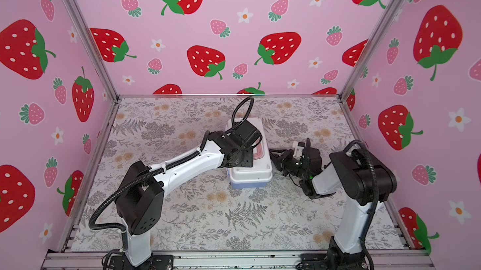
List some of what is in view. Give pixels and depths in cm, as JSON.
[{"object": "aluminium base rail frame", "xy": [274, 264], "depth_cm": 77.2}]
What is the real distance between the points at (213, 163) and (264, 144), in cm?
38.2
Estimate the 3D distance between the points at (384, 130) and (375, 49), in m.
0.349
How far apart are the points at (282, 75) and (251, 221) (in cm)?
69.5
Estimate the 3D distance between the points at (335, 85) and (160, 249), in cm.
109.0
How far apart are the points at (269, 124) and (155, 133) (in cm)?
53.1
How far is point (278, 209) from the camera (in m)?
0.875
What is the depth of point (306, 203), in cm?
89.0
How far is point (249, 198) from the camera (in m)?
0.905
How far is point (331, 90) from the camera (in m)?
1.262
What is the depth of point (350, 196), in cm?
55.9
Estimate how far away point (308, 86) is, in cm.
124.6
